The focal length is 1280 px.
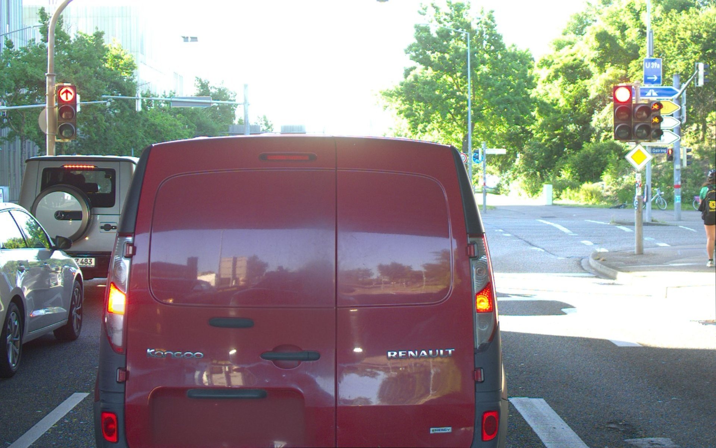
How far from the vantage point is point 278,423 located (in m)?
5.10

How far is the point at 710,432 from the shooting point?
27.3ft

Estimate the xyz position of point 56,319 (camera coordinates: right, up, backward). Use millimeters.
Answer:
(-2690, -895, -11497)

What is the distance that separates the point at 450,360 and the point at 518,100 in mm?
65839

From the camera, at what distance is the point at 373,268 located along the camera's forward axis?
5.10 metres

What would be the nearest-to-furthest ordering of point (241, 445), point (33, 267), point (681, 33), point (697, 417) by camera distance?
point (241, 445) < point (697, 417) < point (33, 267) < point (681, 33)

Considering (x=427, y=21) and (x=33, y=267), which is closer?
(x=33, y=267)

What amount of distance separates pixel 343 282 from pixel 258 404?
59 cm

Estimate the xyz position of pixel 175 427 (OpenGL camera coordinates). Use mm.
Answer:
(-720, -824, -5105)

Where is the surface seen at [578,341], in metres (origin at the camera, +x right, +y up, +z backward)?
(2.30, -1.25, -13.14)

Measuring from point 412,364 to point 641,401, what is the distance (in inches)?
187

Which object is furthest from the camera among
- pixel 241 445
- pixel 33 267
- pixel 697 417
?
pixel 33 267

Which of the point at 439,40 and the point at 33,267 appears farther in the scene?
the point at 439,40

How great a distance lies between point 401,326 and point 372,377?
0.23 m

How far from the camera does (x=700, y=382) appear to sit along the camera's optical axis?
10359mm

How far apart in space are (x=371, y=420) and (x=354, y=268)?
60 cm

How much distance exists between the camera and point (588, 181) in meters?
76.8

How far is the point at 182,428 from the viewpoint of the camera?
16.6 ft

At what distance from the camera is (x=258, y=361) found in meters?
5.06

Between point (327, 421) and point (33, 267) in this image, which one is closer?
point (327, 421)

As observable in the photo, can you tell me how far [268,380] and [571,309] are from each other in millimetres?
11793

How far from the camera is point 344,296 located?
5.04 metres

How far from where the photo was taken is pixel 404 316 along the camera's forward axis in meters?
5.11
